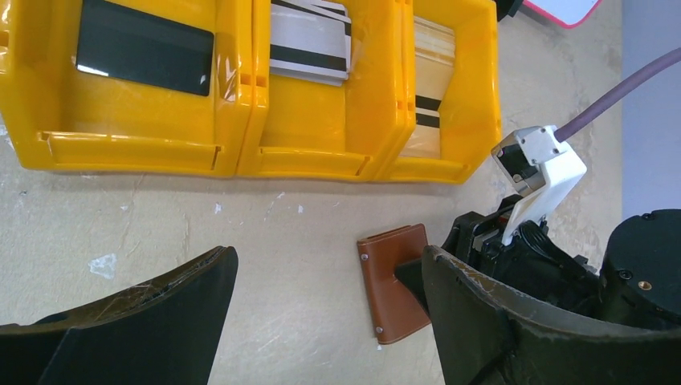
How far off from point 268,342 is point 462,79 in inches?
12.46

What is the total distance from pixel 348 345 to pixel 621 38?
2.471 feet

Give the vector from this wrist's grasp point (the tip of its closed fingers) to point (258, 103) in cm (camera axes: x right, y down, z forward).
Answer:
(-4.6, -8.3, 6.7)

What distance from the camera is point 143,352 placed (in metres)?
0.079

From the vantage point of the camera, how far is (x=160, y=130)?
10.12 inches

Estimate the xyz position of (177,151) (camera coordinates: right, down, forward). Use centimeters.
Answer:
(-11.0, -2.9, 22.5)

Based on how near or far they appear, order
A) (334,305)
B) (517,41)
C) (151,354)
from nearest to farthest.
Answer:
(151,354), (334,305), (517,41)

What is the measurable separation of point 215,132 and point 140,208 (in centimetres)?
7.8

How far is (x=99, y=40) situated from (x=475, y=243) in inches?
11.72

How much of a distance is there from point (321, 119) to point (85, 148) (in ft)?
0.604

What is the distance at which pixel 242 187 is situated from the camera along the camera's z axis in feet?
0.939

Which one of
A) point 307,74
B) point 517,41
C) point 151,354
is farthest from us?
point 517,41

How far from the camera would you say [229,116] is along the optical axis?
0.223 metres

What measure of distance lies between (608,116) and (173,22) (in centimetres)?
69.3

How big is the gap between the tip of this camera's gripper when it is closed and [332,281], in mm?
185

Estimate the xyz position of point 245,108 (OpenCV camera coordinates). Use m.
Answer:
(-0.062, -0.054, 0.213)

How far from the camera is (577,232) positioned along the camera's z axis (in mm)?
540

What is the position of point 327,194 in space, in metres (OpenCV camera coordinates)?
(-0.017, -0.001, 0.325)

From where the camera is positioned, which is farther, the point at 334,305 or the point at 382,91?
the point at 334,305

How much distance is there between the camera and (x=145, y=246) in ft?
0.820

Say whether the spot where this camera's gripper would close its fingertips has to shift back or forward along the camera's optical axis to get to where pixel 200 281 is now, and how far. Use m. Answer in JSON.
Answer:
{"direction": "back", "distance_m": 0.039}

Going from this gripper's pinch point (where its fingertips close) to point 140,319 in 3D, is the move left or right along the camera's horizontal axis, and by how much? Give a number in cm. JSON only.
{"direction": "left", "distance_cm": 3.9}

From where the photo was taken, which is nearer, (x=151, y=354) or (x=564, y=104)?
(x=151, y=354)

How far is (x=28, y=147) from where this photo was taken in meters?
0.186

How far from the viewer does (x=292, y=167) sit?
272 mm

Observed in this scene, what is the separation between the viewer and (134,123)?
0.249 metres
